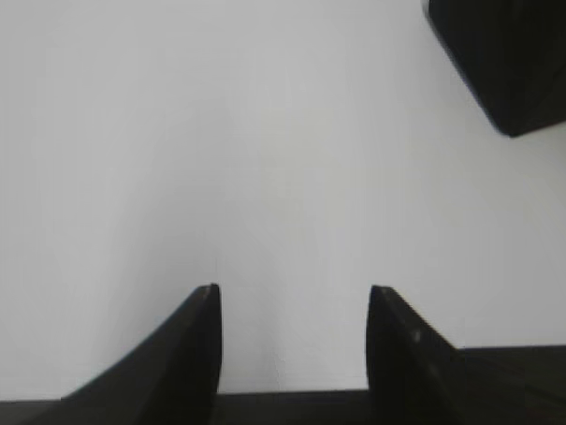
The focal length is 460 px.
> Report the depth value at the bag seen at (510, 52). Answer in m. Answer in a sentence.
The distance from the camera to the bag seen at (510, 52) is 0.341 m.
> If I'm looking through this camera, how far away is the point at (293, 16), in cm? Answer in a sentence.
Relative to the camera, the point at (293, 16) sits at a depth of 41.8 cm.
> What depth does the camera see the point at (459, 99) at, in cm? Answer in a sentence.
Seen from the camera, the point at (459, 99) lies at a depth of 39.6 cm.
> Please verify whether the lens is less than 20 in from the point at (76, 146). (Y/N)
Y.
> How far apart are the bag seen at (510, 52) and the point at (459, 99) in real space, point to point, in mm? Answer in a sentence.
The segment joining the bag seen at (510, 52) and the point at (459, 99) has a length of 61 mm.
